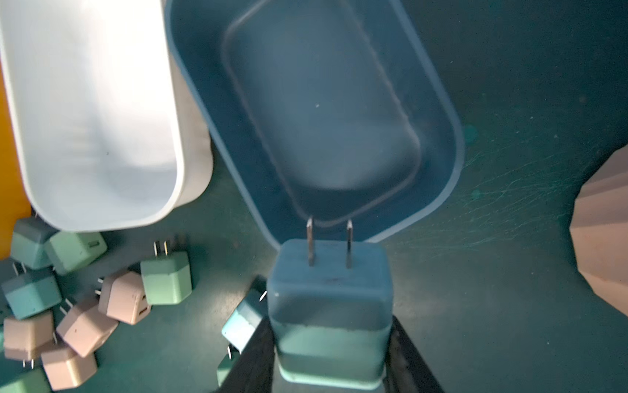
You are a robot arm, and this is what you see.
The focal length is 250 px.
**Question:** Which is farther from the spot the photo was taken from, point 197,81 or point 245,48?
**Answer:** Point 245,48.

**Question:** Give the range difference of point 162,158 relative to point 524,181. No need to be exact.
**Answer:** 0.06 m.

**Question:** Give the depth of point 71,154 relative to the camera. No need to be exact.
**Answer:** 0.26 m.

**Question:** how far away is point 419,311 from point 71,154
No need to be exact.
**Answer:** 0.39 m.

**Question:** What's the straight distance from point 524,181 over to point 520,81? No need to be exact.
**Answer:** 0.08 m.

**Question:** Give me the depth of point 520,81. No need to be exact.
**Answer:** 0.22 m.

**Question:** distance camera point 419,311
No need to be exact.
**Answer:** 0.25 m.

